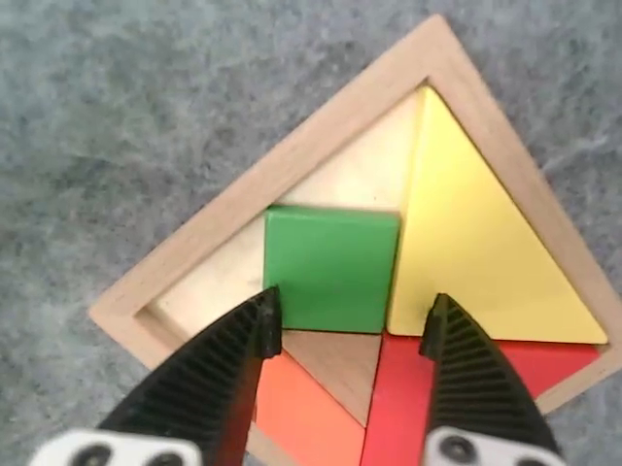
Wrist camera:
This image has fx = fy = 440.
(1) In this image, which is closer: point (508, 403) or the green square located at (332, 269)?
(a) the green square located at (332, 269) (b) point (508, 403)
Solution: b
(2) Estimate depth: the big yellow triangle located at (476, 252).
(a) 2.6in (b) 5.0in (c) 1.4in
Solution: b
(3) From this vantage point, how far off is point (211, 358)?
(a) 0.9in (b) 3.8in (c) 1.9in
Solution: b
(4) Find the distance between point (175, 76) and the camera.
(a) 2.3in (b) 4.6in
Solution: b
(5) Estimate the distance from the camera to point (86, 329).
(a) 3.0in (b) 5.6in
Solution: b
